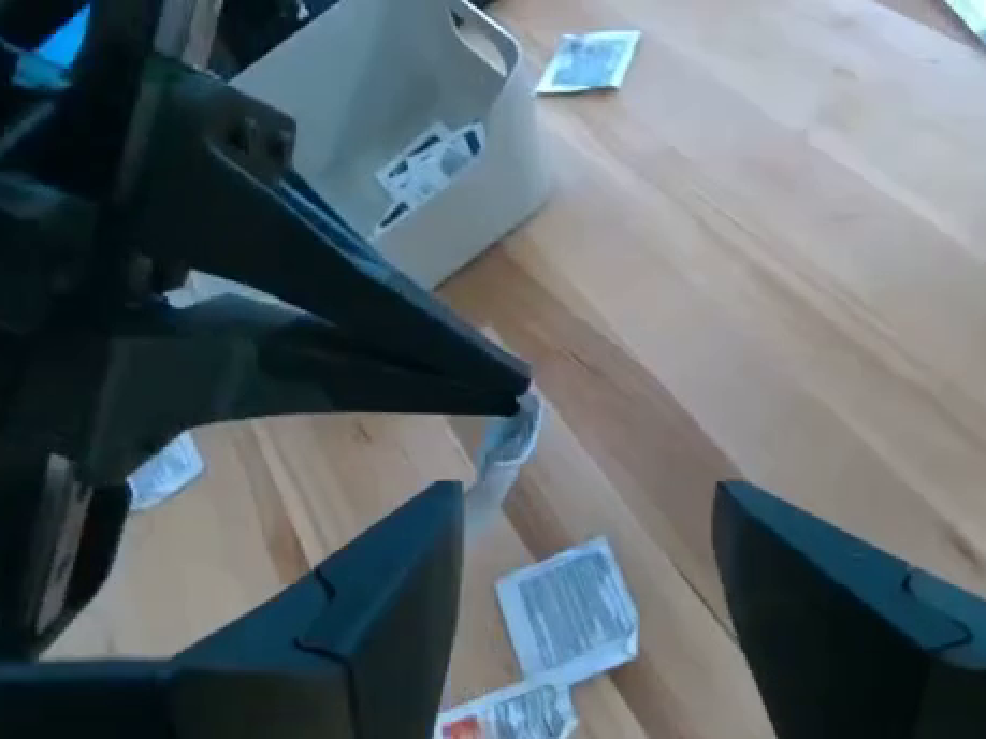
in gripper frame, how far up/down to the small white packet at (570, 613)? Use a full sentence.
The TCP, moving up or down in gripper coordinates to center on the small white packet at (570, 613), needs to go 12.3 cm down.

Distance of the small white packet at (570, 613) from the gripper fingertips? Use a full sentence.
The straight-line distance between the gripper tips and the small white packet at (570, 613) is 17.7 cm.

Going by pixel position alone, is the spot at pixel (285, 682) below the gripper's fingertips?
Yes.

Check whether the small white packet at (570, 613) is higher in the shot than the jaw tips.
No.

